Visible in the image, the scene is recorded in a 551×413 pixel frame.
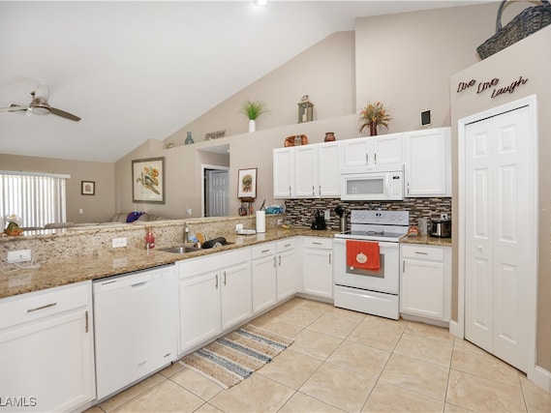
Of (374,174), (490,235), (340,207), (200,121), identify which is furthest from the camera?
(200,121)

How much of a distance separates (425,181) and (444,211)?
553mm

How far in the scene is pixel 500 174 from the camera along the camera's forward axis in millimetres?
2251

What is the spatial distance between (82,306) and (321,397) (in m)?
1.69

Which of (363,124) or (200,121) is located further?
(200,121)

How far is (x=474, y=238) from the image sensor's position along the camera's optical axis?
2508mm

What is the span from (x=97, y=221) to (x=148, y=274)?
7046 millimetres

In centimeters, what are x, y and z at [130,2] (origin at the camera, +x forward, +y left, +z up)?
(331, 172, 243)

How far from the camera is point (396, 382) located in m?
2.07

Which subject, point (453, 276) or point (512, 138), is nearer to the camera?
point (512, 138)

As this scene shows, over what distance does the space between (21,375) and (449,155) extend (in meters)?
3.88

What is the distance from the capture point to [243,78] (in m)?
5.28

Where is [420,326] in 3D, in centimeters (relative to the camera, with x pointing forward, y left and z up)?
(296, -157, -129)

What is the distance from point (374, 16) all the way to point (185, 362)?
4816 millimetres

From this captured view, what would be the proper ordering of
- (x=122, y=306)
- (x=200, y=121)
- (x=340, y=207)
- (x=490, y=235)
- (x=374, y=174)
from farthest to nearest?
(x=200, y=121) → (x=340, y=207) → (x=374, y=174) → (x=490, y=235) → (x=122, y=306)

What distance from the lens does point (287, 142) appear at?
4.28 m

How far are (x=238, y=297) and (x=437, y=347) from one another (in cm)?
193

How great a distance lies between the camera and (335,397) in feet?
6.33

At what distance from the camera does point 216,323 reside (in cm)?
260

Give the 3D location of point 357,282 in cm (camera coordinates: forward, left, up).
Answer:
(333, -100, -92)

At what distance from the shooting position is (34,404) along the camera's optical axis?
1550 mm

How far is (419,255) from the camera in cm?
296
